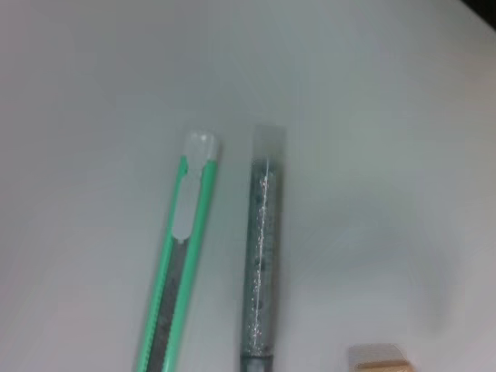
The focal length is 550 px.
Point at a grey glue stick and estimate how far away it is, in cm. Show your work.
Position in the image: (261, 254)
Opposite edges: (245, 248), (279, 249)
Apparent size = sqrt((279 - 245)^2 + (249 - 248)^2) = 34 px
Real size: about 1.5 cm
Distance from the camera = focal length * real size / apparent size = 550 * 1.5 / 34 = 24.3 cm
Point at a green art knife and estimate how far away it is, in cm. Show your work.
Position in the image: (177, 271)
Opposite edges: (161, 249), (198, 257)
Apparent size = sqrt((198 - 161)^2 + (257 - 249)^2) = 38 px
Real size: about 1.6 cm
Distance from the camera = focal length * real size / apparent size = 550 * 1.6 / 38 = 23.2 cm
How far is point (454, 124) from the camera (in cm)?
25.0
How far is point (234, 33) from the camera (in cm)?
25.9
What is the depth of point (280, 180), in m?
0.246
